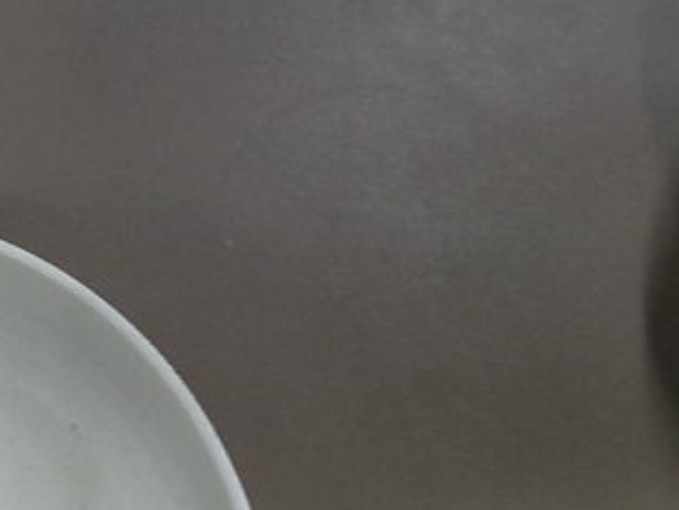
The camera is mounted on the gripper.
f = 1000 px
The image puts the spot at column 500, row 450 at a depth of 24.9 cm.
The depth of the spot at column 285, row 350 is 25.2 cm.
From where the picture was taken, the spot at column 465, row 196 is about 26.6 cm away.
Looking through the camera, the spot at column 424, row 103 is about 27.2 cm away.
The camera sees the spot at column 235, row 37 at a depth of 27.4 cm.
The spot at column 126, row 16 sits 27.4 cm from the camera.
